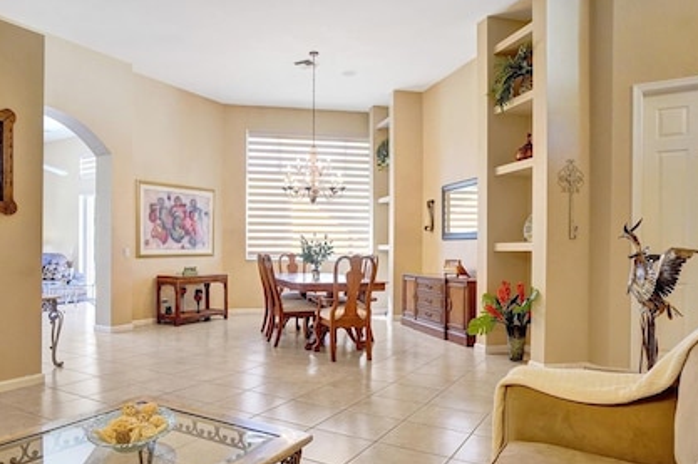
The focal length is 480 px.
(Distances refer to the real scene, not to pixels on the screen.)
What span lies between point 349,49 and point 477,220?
2.54m

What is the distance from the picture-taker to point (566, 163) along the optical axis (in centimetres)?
453

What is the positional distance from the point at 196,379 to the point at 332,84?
4.84 m

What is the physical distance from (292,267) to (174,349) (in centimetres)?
234

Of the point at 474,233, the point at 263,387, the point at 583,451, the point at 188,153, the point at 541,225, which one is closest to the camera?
the point at 583,451

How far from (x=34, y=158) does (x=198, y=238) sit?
11.9 feet

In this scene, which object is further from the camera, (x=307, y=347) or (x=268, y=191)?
(x=268, y=191)

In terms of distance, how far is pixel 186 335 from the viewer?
228 inches

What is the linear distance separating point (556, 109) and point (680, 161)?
1.04 metres

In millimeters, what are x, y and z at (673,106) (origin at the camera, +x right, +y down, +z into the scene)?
(2635, -1025, 4375)

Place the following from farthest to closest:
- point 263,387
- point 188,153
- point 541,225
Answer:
point 188,153 > point 541,225 > point 263,387

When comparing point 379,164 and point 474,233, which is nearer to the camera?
point 474,233

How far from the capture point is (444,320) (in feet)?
19.3

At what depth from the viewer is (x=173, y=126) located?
7.03 m

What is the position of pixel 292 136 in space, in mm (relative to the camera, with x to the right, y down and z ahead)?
(-1004, -1618, 8248)

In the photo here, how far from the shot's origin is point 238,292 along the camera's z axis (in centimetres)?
784

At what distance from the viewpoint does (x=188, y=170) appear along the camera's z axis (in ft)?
23.8

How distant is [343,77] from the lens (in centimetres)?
695

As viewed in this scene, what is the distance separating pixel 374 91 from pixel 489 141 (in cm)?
272

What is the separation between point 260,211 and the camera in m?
8.09

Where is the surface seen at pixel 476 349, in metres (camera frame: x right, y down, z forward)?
(1.32, 1.25, 5.32)

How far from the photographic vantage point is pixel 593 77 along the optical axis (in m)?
4.64

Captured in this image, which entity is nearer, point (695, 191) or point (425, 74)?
point (695, 191)
